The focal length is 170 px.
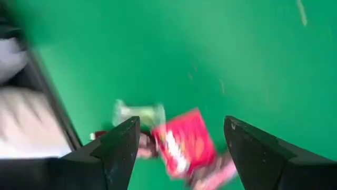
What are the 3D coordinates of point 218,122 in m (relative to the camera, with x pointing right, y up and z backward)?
(0.070, -0.040, -0.235)

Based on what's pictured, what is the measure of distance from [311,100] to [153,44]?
0.708 feet

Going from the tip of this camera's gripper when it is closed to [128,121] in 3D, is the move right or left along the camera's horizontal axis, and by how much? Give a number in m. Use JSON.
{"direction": "left", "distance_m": 0.031}

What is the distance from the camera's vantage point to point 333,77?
0.205 meters

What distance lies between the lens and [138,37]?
0.774ft

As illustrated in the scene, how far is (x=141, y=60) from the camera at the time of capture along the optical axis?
24.0 cm

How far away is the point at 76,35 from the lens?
0.819 ft

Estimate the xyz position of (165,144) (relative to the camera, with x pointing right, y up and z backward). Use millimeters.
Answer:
(-3, -72, -242)

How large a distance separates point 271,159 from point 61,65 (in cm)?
29.0

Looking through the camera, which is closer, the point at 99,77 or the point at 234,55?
the point at 234,55

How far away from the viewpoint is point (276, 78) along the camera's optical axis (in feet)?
0.706

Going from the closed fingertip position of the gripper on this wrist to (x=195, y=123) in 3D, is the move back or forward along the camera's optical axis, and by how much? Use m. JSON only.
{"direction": "forward", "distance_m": 0.129}

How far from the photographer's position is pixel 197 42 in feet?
0.736

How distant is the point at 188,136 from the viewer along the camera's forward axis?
0.786ft

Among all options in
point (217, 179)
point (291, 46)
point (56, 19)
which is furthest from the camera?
point (56, 19)

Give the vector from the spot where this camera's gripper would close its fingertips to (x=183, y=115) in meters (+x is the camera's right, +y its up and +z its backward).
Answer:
(0.012, -0.012, -0.132)

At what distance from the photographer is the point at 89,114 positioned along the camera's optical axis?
26.5 centimetres

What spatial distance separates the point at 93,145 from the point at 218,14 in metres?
0.214

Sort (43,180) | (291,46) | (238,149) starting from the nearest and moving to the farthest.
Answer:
1. (43,180)
2. (238,149)
3. (291,46)

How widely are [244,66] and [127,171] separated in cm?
19.7

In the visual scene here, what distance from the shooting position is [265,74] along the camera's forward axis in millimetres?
217

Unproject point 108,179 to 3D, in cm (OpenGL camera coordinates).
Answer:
(-2.1, -3.0, -6.0)

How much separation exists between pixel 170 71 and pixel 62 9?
183 millimetres

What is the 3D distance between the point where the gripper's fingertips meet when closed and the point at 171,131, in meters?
0.136

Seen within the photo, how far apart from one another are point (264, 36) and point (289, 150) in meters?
0.190

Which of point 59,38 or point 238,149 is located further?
point 59,38

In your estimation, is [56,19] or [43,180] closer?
[43,180]
